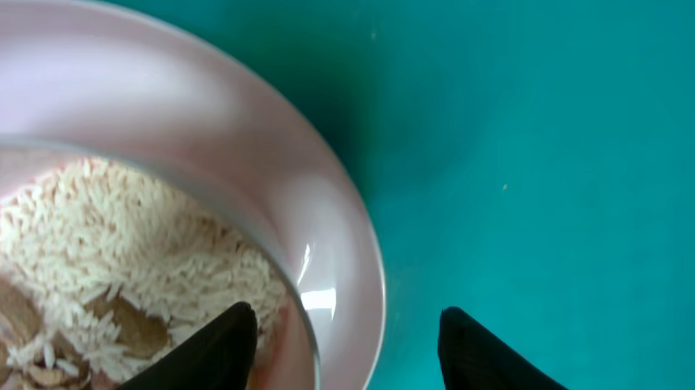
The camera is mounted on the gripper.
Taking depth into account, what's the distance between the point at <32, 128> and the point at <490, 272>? Roughly 16.4 cm in a straight line.
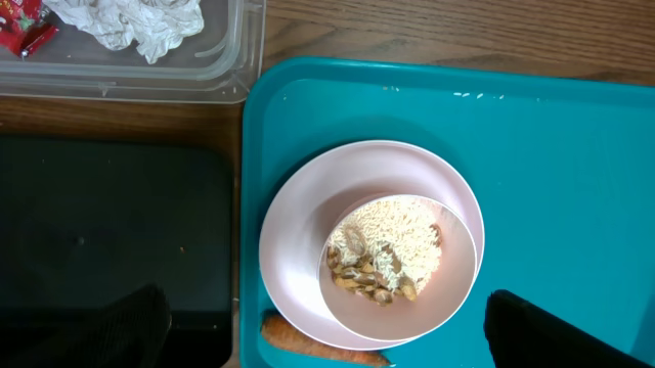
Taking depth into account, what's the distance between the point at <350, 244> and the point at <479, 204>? Roughly 12.4 cm in a straight line.
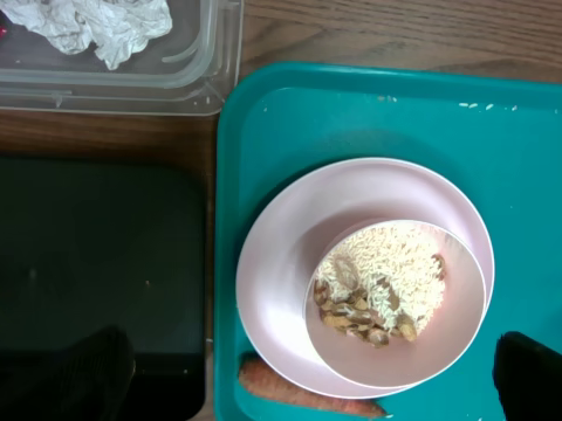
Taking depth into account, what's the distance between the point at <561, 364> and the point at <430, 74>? Roughly 21.7 cm in a straight line.
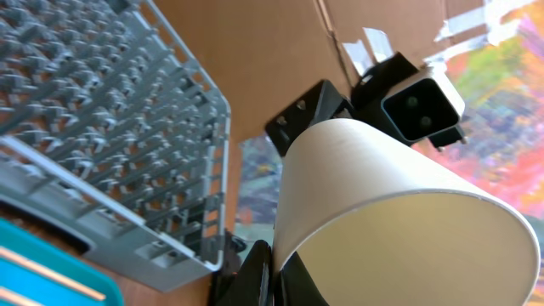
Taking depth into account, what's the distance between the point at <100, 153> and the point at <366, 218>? Roughly 42.4 cm in a straight line.
